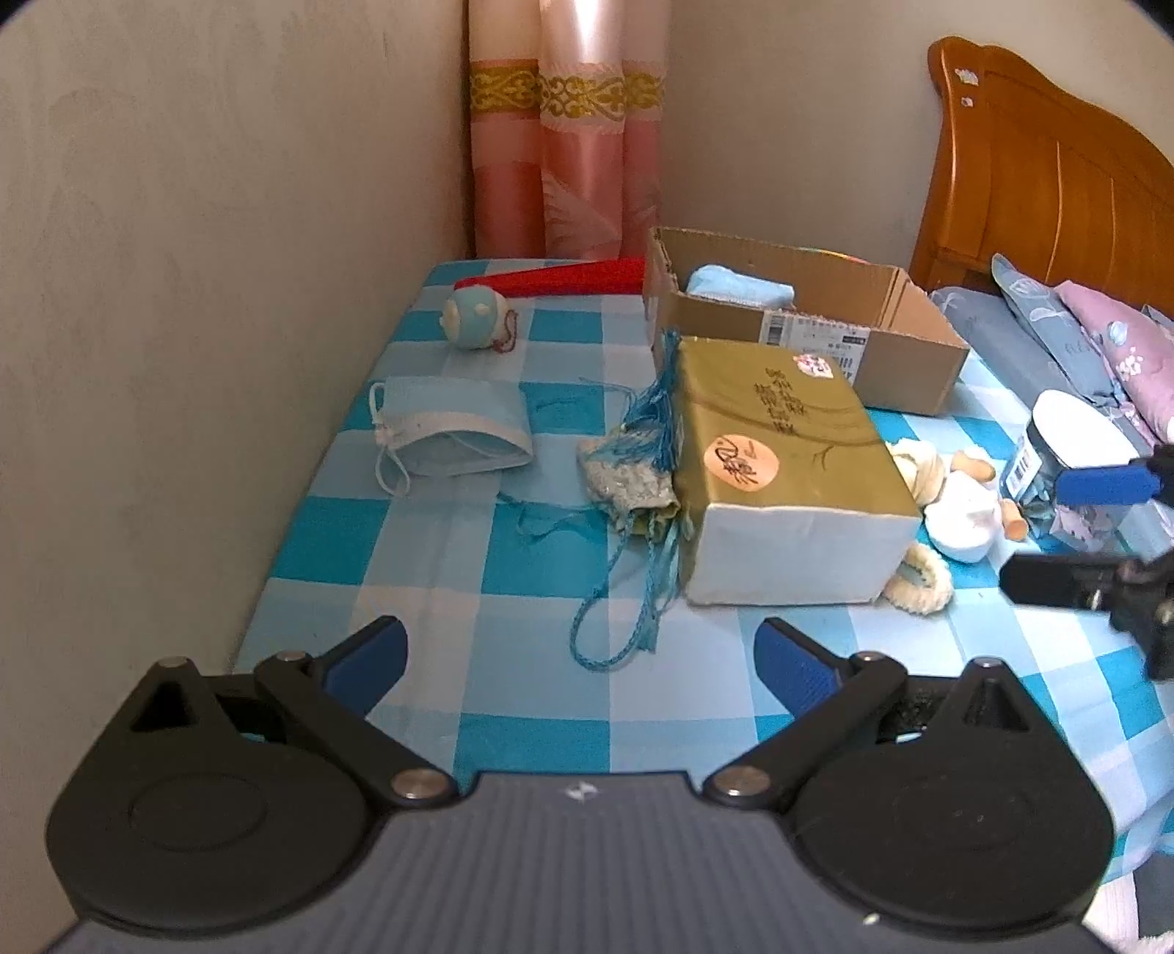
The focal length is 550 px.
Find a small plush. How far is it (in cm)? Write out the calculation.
Pixel: (475, 319)
Endpoints: (441, 314), (516, 321)
Size in the image = sqrt((516 - 441)**2 + (321 - 314)**2) = 75 px
Real size ~ 5.3 cm
Distance = focal length * real size / size in the image = 550 * 5.3 / 75 = 38.9 cm
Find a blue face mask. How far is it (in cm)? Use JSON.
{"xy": [434, 425], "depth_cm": 26.4}
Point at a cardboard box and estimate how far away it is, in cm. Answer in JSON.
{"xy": [797, 505], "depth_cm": 19.1}
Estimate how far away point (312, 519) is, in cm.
26.3
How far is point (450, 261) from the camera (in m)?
0.52
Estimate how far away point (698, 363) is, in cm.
26.0
